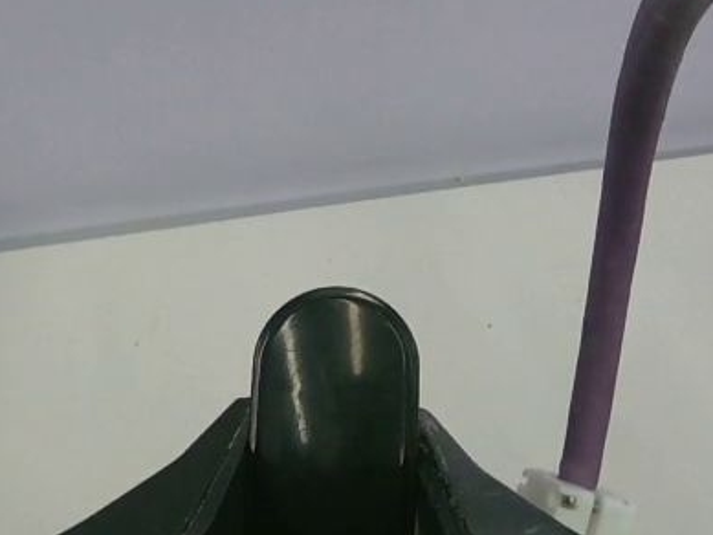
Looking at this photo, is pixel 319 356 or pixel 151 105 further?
pixel 151 105

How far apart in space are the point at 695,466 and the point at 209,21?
44.5 cm

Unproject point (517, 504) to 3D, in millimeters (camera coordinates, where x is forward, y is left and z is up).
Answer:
(91, -21, -31)

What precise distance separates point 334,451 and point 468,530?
3.0 cm

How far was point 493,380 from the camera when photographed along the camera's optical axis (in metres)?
0.483

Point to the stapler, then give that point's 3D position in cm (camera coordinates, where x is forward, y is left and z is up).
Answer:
(332, 378), at (10.8, 0.4, -1.7)

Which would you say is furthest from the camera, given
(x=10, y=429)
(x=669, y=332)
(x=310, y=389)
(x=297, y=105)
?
(x=297, y=105)

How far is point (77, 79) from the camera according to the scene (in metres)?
0.526

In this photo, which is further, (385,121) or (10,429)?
(385,121)

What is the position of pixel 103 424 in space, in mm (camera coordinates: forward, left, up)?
(436, 159, -98)

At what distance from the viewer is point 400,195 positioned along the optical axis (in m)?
0.637

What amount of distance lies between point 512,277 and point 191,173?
0.278 meters

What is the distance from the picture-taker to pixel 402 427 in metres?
0.108

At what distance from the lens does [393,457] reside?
0.354 ft

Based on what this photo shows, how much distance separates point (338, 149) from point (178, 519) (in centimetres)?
56.8

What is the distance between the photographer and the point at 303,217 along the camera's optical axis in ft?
1.991

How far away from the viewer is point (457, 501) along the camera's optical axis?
3.62 inches

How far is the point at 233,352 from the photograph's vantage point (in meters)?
0.487
